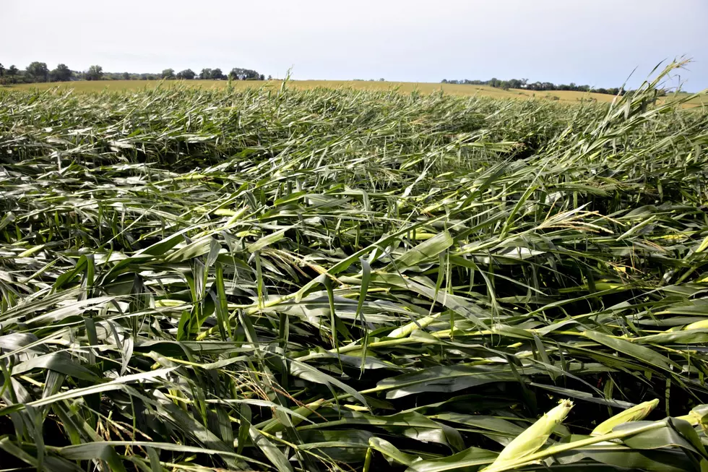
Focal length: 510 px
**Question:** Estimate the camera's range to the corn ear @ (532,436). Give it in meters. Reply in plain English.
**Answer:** It's roughly 1.01 meters from the lens.

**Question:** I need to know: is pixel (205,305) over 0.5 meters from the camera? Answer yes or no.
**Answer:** Yes.

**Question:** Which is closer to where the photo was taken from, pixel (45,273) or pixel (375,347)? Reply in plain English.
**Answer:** Pixel (375,347) is closer.

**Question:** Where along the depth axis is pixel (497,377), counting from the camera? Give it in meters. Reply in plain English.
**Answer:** Estimated at 1.21 meters.

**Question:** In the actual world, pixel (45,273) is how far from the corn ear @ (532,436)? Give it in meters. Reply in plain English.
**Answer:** Roughly 1.39 meters.

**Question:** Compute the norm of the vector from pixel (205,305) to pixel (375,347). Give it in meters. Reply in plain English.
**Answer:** Looks like 0.43 meters.

